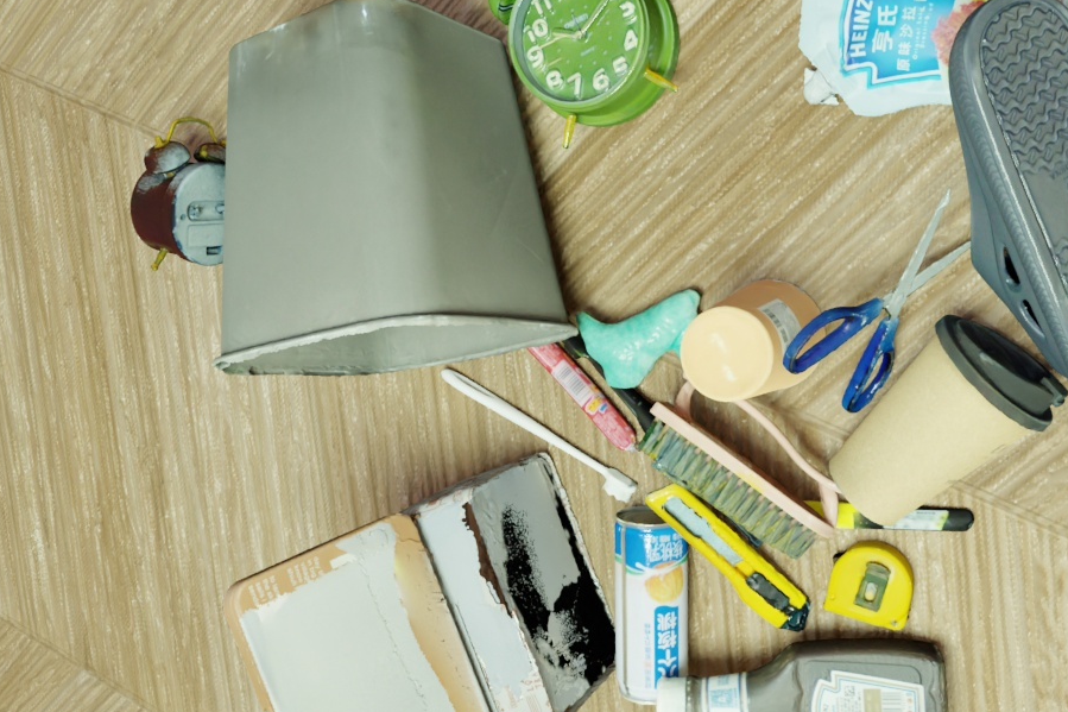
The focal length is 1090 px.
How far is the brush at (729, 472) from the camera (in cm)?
73.9
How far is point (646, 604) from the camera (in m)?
0.769
